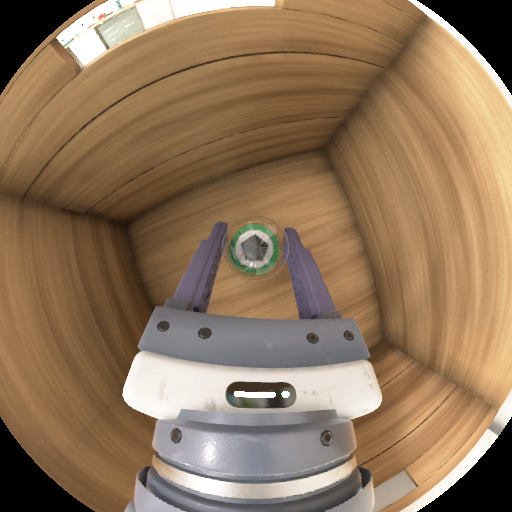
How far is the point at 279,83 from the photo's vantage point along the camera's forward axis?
8.6 cm

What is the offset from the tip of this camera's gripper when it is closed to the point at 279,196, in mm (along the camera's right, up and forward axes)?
(31, 55, 57)

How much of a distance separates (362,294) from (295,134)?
0.229 m

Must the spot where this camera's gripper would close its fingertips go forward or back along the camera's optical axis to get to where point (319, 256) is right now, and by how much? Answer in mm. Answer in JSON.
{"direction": "forward", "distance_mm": 60}

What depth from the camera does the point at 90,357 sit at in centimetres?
8.7

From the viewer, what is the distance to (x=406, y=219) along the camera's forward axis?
5.37 inches

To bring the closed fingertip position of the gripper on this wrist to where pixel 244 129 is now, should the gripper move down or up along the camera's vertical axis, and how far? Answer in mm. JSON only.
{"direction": "up", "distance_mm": 91}

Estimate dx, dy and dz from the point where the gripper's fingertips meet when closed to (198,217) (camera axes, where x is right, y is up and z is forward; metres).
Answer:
(-0.072, 0.027, 0.052)

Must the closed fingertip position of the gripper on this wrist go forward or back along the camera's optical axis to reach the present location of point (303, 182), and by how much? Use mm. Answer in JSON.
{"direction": "forward", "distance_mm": 58}

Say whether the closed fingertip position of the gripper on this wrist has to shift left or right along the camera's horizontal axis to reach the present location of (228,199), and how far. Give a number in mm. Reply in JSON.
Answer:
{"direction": "left", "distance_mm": 34}

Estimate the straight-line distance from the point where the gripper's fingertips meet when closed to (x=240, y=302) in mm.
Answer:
98

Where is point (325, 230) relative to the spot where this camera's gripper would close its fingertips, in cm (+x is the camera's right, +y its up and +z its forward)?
(9.2, 1.2, 6.0)

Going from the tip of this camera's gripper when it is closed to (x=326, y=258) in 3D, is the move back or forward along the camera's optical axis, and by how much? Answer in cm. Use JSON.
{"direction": "forward", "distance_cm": 6.0}

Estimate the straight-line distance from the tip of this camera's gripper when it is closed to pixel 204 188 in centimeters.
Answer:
10.7

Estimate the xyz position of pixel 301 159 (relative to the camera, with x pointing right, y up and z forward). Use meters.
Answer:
(0.064, 0.135, 0.225)

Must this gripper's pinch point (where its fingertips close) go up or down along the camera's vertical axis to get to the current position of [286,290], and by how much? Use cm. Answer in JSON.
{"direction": "down", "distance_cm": 6.5}

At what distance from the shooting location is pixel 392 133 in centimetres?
10.5

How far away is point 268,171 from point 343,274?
17.1cm

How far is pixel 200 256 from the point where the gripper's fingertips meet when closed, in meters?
0.070

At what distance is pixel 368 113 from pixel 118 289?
1.062 feet
